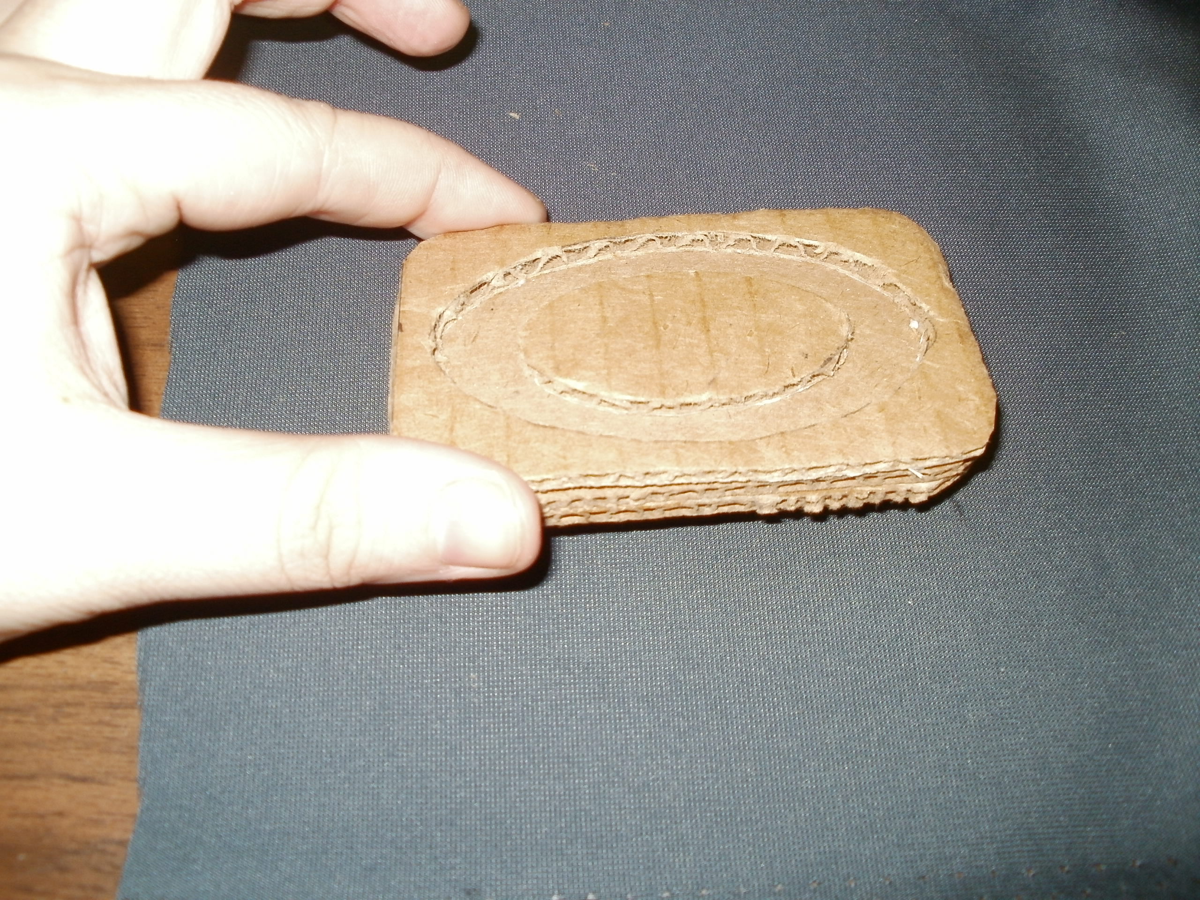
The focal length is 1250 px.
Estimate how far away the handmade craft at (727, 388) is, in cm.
19.7
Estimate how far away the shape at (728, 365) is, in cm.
19.7
